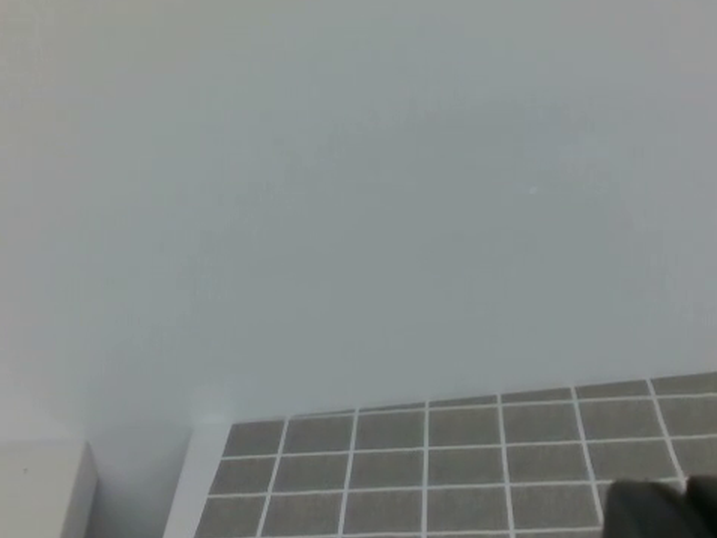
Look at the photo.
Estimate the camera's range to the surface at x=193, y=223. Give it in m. 0.555m
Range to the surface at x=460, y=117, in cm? 51.9cm
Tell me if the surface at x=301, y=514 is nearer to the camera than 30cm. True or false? false
